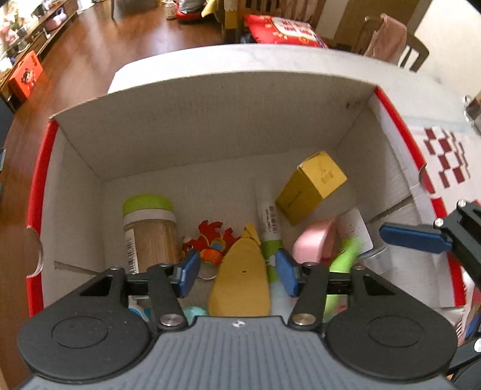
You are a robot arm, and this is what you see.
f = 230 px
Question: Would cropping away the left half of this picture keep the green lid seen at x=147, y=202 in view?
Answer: no

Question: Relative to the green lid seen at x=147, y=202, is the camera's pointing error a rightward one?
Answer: yes

